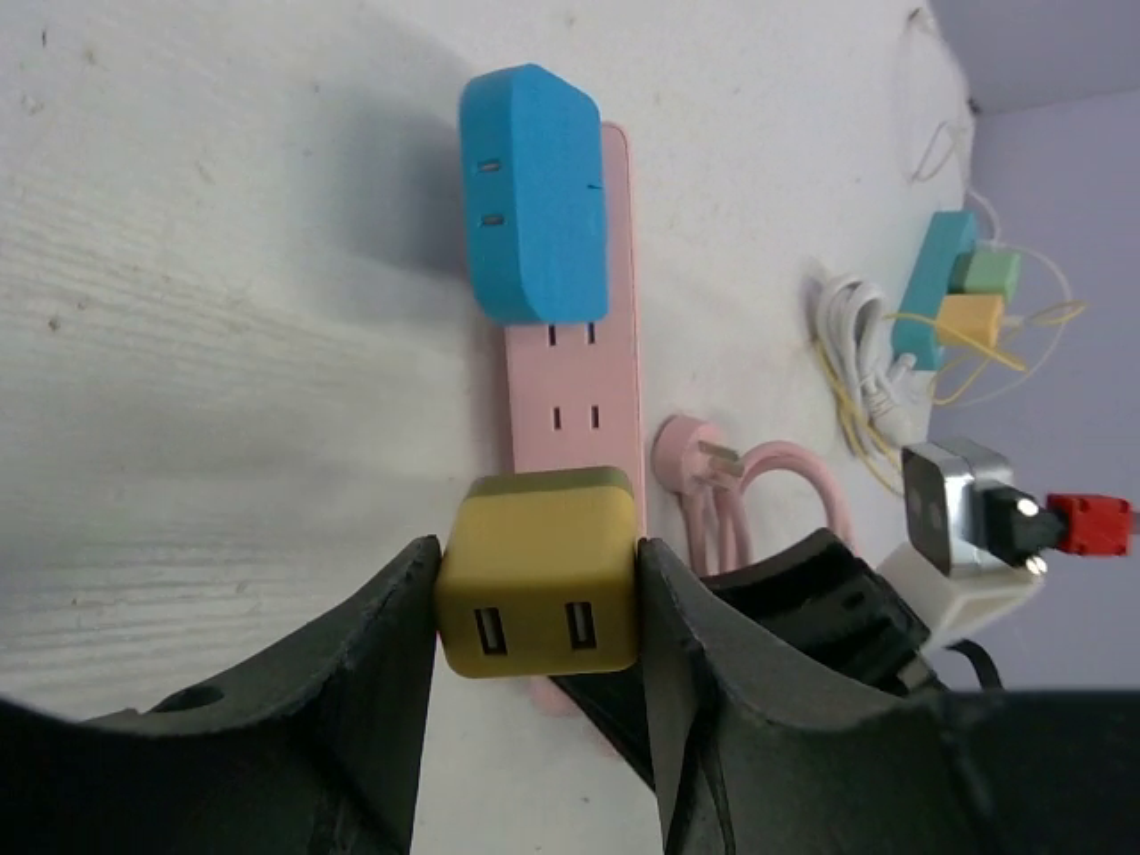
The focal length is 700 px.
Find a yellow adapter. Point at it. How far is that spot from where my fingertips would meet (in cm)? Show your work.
Where the fingertips would meet: at (543, 548), depth ≈ 14.8 cm
Yellow adapter: at (537, 597), depth ≈ 12.5 cm
Forward = object depth − fingertip depth = 12.5 − 14.8 = -2.3 cm
Right of the fingertips ≈ 0.0 cm
Down from the fingertips ≈ 0.5 cm
Total distance = √(forward² + right² + down²) = √((-2.3)² + 0.0² + 0.5²) = 2.4 cm
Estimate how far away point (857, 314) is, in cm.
44.1
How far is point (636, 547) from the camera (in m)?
0.14
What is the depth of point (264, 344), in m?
0.18
